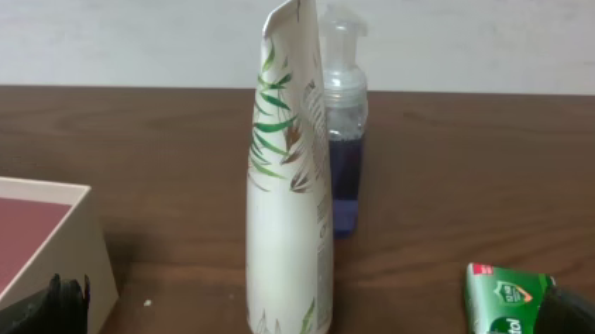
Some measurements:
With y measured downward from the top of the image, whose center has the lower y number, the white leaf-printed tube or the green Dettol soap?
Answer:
the white leaf-printed tube
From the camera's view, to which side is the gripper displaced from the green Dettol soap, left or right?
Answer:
left
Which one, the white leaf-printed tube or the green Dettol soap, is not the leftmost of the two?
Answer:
the green Dettol soap
